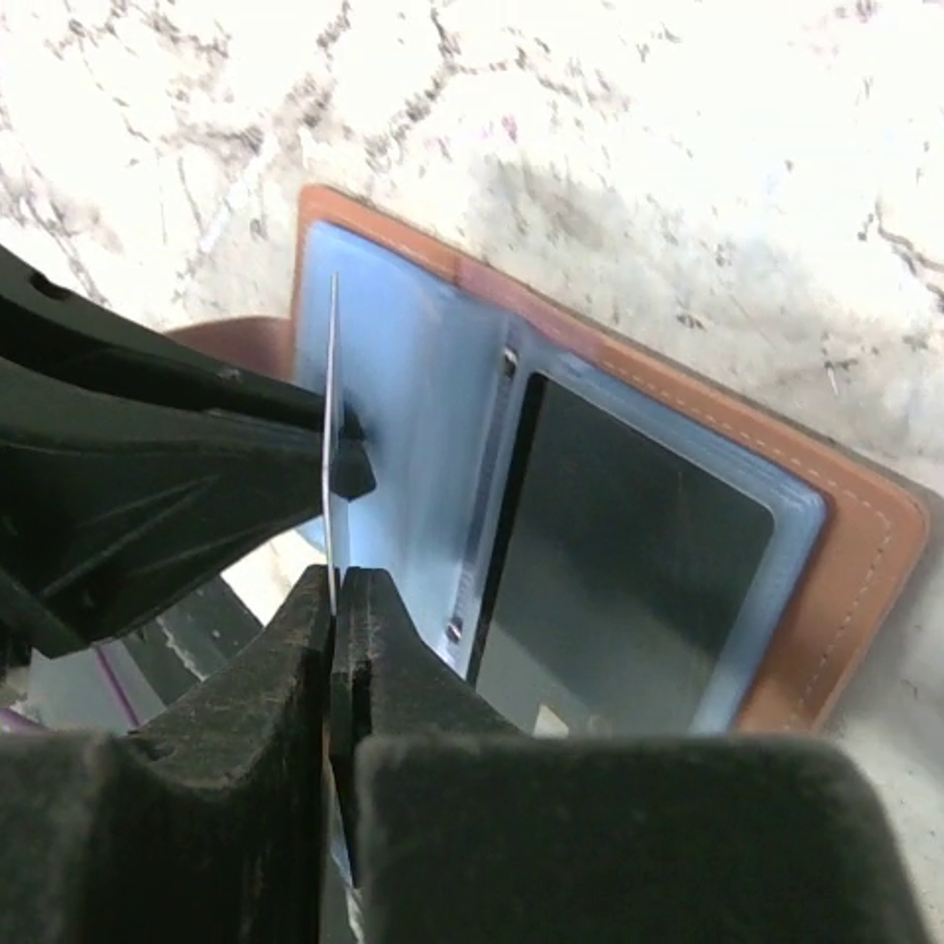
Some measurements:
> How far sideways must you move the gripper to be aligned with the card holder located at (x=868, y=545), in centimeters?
7.4 centimetres right
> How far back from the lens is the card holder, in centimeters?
11.9 centimetres
